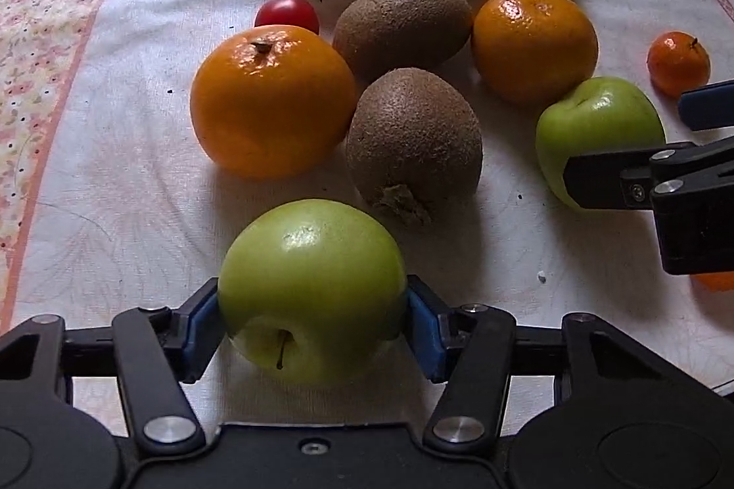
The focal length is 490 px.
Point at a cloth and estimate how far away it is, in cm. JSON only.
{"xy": [13, 156], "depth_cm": 20.5}
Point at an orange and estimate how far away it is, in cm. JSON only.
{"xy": [273, 99], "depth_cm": 16.0}
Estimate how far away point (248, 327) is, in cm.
12.0
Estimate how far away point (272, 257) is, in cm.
11.9
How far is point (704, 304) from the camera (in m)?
0.15
